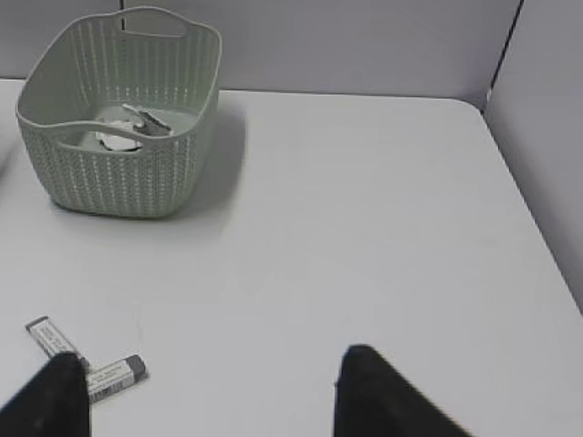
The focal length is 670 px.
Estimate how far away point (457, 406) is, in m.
0.44
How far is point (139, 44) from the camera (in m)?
0.65
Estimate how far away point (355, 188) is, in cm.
60.6
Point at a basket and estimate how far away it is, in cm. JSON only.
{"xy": [102, 66], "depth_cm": 66.2}
